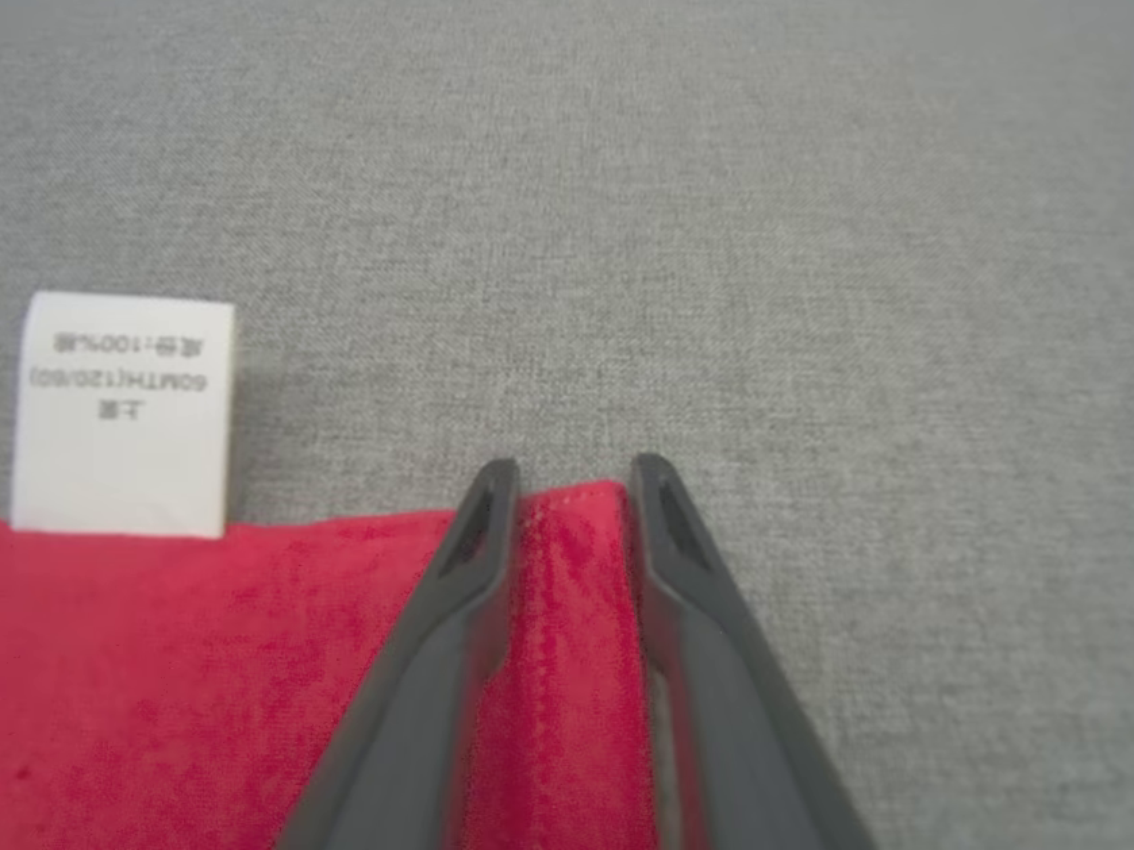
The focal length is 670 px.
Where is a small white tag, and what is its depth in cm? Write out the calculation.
Location: (127, 354)
Edges: (116, 531), (130, 297)
Span in pixels = sqrt((130 - 116)**2 + (531 - 297)**2) = 234 px
Real span ~ 3.1 cm
Depth = focal length * real span / span in pixels = 670 * 3.1 / 234 = 8.9 cm
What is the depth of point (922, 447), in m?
0.10
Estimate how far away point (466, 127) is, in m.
0.15
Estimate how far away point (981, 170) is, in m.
0.14
